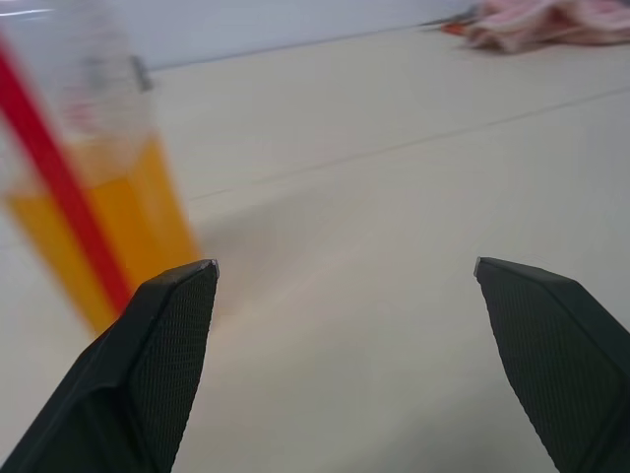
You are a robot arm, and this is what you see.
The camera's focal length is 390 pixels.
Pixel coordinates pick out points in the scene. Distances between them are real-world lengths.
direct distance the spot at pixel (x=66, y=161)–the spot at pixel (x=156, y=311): 77 mm.
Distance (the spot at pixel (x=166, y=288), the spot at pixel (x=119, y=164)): 80 mm.
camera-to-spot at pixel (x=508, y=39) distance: 551 mm.
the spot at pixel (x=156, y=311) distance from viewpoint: 68 mm.
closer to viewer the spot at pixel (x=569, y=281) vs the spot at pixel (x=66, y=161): The spot at pixel (x=569, y=281).
